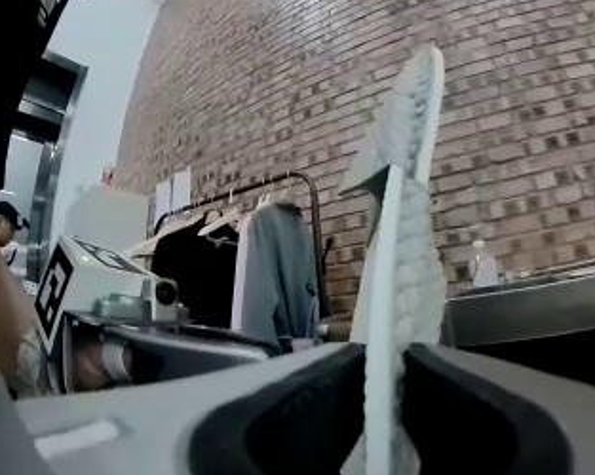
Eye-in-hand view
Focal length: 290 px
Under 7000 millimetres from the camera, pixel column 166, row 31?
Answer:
yes
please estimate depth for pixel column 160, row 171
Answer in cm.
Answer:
209.8 centimetres
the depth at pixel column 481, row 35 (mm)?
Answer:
784 millimetres
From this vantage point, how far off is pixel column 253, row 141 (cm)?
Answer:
147.9 centimetres
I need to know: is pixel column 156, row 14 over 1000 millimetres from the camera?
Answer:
yes
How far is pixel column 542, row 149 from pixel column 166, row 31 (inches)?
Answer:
142.9 inches
